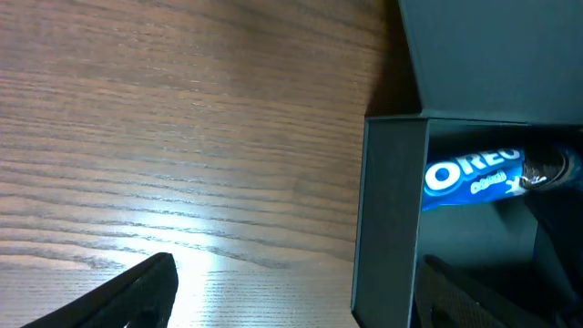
How much reach is still needed along the approach axis to get level with the matte black rectangular container at <485, 237>?

The matte black rectangular container at <485, 237>: 16.1 cm.

Q: lateral offset of the matte black rectangular container at <485, 237> from the end effector's fingertips.

19.2 cm right, approximately.

